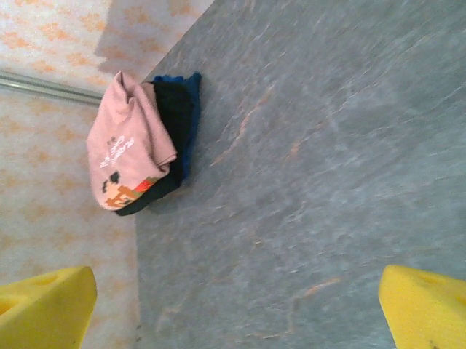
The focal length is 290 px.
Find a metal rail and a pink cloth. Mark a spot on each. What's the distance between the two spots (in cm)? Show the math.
Metal rail: pixel (10, 80), depth ≈ 71.3 cm
Pink cloth: pixel (132, 152), depth ≈ 49.7 cm
Gap across the image ≈ 43.6 cm
Depth gap = 71.3 - 49.7 = 21.6 cm
Straight-line distance = √(gap across the image² + depth gap²) = √(43.6² + 21.6²) = 48.7 cm
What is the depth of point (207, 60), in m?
0.550
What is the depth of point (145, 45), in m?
0.673
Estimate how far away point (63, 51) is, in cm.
66.5
